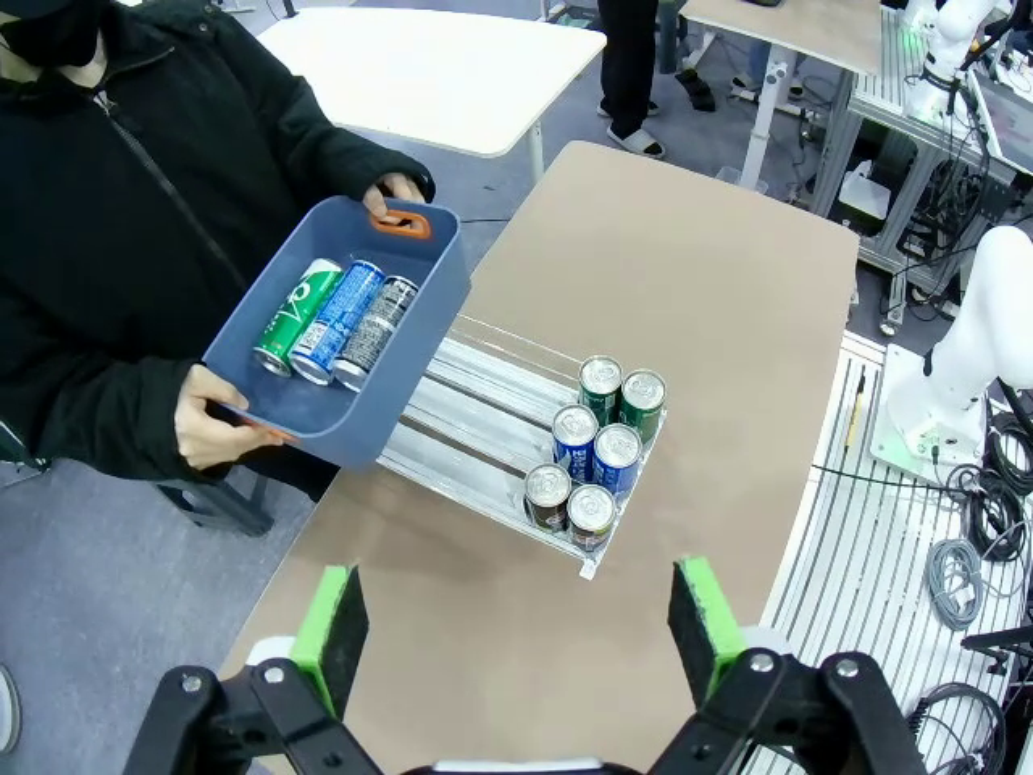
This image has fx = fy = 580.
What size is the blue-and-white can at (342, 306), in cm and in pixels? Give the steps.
Physical span ≈ 14.3 cm
Endpoints: (304, 377), (367, 262)
Span in pixels = √((367 - 304)² + (377 - 262)²) = 131 px
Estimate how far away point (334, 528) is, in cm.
74.8
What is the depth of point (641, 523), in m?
0.722
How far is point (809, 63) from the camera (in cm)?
273.9
